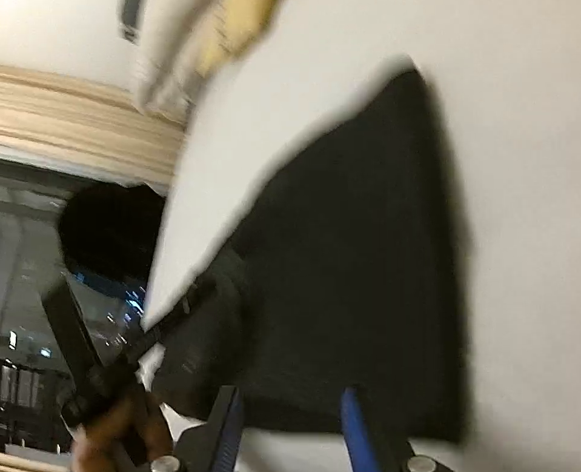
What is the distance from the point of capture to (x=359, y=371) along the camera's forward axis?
191mm

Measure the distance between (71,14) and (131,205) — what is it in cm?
160.5

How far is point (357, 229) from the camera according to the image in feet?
0.761

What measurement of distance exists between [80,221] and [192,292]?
201.9 cm

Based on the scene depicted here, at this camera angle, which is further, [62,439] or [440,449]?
[62,439]

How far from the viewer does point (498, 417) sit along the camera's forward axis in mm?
117

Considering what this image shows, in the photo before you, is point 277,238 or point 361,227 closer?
point 361,227

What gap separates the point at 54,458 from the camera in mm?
2320

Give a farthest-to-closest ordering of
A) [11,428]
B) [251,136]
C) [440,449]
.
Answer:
[11,428] > [251,136] > [440,449]

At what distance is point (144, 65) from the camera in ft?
5.610

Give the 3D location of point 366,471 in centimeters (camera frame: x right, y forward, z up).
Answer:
(1.9, 7.7, -5.7)

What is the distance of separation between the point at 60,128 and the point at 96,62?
0.597 meters

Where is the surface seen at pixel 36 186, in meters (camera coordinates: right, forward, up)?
(-1.984, 2.430, 0.470)

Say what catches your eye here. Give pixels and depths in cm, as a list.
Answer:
- pants [350,255]: 23.2 cm

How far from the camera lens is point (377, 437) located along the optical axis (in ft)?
0.278

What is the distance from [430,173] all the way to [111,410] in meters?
0.298

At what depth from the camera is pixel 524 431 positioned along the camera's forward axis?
0.105 meters

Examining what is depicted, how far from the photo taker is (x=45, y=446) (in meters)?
2.484
